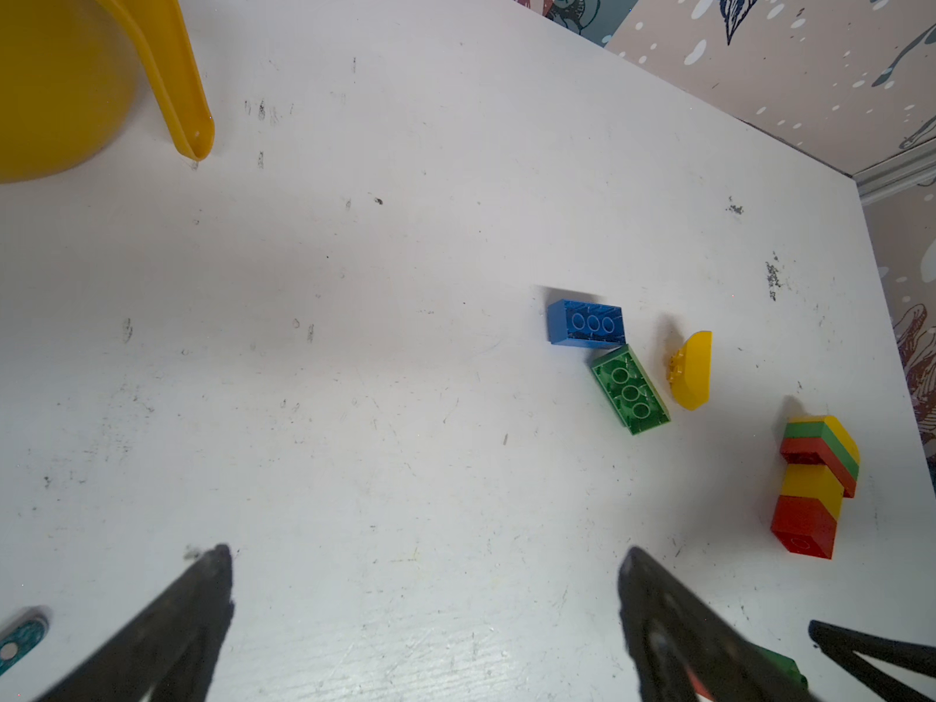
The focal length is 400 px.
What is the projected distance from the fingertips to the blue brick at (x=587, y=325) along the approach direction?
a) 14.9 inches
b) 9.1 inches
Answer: b) 9.1 inches
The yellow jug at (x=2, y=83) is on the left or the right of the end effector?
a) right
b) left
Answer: b) left
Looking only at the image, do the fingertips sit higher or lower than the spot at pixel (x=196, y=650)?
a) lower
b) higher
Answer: b) higher
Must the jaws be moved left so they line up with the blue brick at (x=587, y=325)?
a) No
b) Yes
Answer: a) No
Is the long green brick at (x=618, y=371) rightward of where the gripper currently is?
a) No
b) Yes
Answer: b) Yes
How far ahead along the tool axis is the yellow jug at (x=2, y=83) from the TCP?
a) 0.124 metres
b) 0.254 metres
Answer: a) 0.124 metres
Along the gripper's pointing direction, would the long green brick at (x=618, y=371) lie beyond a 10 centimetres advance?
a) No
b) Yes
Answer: b) Yes
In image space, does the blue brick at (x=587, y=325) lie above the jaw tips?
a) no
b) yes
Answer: b) yes
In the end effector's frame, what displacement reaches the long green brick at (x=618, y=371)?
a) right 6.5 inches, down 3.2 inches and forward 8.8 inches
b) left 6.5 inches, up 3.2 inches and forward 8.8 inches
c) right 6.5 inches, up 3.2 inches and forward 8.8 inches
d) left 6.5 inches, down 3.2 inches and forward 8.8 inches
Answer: a) right 6.5 inches, down 3.2 inches and forward 8.8 inches
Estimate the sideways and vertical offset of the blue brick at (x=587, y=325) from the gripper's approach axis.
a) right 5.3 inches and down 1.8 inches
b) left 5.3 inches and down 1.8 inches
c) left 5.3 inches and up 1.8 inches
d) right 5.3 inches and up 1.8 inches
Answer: a) right 5.3 inches and down 1.8 inches
